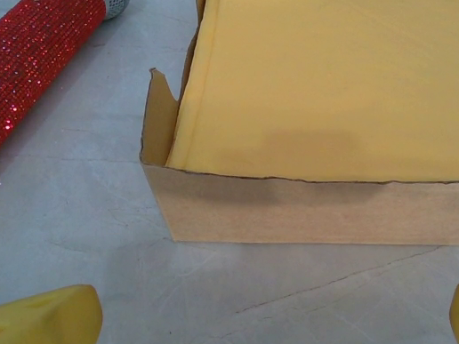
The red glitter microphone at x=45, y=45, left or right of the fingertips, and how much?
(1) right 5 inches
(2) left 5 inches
2
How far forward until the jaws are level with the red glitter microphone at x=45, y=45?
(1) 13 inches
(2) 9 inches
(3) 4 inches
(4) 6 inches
4
